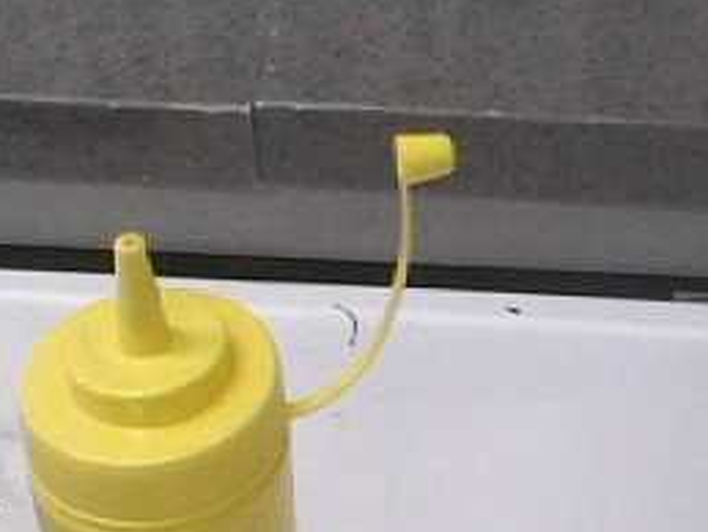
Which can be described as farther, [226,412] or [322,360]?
[322,360]

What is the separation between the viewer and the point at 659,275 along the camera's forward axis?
57.9 centimetres

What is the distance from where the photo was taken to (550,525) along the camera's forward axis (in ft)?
1.587

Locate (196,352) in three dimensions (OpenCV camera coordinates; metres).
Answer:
(-0.035, 0.019, 0.301)

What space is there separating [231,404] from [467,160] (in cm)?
25.6

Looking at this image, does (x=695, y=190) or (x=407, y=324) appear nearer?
(x=695, y=190)

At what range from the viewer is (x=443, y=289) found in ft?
1.926

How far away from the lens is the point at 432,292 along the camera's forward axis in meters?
0.586

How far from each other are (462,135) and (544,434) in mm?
120

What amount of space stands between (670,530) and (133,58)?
284 mm

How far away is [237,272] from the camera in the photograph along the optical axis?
1.972 feet

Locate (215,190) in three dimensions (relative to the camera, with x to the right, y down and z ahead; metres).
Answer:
(-0.057, -0.031, 0.559)

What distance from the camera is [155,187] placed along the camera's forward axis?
56.2cm

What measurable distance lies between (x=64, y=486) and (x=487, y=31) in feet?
1.106

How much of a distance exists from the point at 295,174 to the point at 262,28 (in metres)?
0.074

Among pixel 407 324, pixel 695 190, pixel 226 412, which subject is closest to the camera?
pixel 226 412

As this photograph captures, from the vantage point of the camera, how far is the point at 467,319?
1.873 feet

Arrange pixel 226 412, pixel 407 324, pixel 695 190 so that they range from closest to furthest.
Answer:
pixel 226 412
pixel 695 190
pixel 407 324

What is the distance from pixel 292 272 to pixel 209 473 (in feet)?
1.001

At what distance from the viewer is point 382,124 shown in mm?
530

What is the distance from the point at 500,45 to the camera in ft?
1.852

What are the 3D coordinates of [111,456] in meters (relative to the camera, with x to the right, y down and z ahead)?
(-0.052, 0.040, 0.290)

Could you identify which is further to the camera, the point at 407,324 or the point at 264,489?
the point at 407,324
